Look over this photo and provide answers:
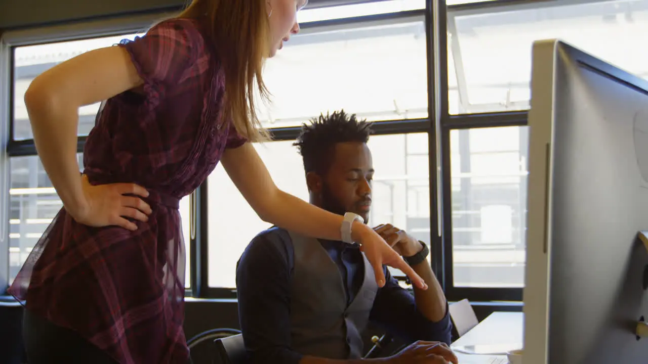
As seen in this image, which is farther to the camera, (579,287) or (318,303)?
(318,303)

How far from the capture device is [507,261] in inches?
115

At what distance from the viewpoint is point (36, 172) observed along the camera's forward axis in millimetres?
3689

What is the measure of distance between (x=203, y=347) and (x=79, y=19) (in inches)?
82.3

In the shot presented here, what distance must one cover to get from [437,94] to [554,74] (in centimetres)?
250

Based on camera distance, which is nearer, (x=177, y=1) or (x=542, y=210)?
(x=542, y=210)

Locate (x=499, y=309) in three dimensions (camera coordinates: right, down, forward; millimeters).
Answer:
(816, 591, 2738)

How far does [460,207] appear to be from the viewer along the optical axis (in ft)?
9.78

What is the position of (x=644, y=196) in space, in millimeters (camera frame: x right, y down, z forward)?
(365, 16, 674)

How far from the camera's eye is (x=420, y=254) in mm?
1753

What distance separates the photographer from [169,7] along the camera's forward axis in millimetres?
3355

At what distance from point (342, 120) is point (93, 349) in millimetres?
1375

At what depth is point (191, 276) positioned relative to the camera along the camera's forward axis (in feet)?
10.9

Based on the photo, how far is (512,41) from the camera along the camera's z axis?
301cm

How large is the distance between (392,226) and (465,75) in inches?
63.4

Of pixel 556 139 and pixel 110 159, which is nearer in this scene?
pixel 556 139

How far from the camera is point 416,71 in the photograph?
3098 millimetres

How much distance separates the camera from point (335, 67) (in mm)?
3301

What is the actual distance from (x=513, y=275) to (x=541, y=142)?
8.46 feet

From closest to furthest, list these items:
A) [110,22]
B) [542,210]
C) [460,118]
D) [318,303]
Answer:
1. [542,210]
2. [318,303]
3. [460,118]
4. [110,22]

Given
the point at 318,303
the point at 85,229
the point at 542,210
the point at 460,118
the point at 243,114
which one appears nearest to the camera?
the point at 542,210

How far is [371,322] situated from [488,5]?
185 cm

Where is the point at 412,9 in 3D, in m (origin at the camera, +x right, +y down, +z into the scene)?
(0.46, -0.90, 3.08)
